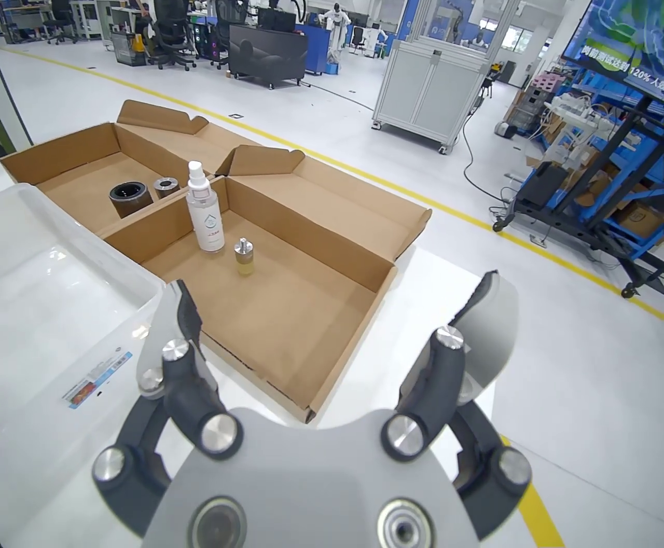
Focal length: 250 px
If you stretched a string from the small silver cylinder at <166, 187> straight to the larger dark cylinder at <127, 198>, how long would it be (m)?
0.07
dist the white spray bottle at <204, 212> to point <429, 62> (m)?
3.17
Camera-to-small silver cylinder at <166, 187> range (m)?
0.41
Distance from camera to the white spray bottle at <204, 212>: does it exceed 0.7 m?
nope
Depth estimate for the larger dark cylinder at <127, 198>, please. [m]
0.35
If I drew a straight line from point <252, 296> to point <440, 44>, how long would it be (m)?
3.27
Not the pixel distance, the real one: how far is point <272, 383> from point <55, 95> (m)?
3.79
